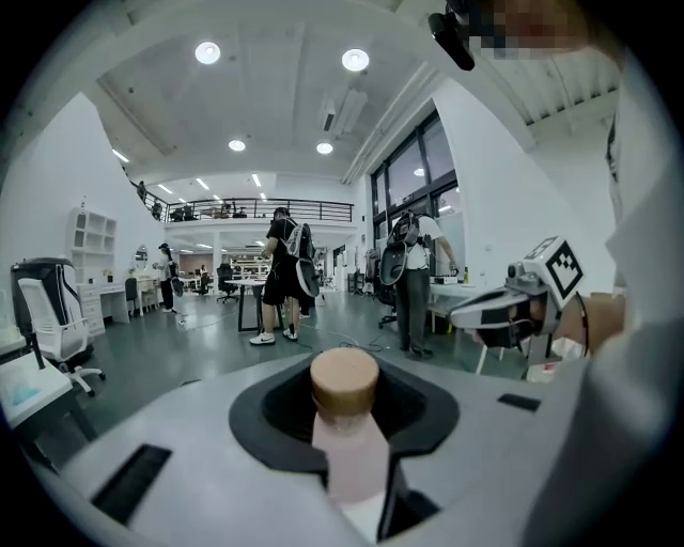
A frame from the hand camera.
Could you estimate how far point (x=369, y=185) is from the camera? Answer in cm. 577.0 cm
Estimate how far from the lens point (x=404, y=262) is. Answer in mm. 1539 mm
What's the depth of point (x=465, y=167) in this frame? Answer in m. 2.073 m
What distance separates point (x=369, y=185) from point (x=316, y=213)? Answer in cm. 237.9 cm
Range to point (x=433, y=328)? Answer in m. 2.258 m
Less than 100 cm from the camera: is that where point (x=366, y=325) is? No
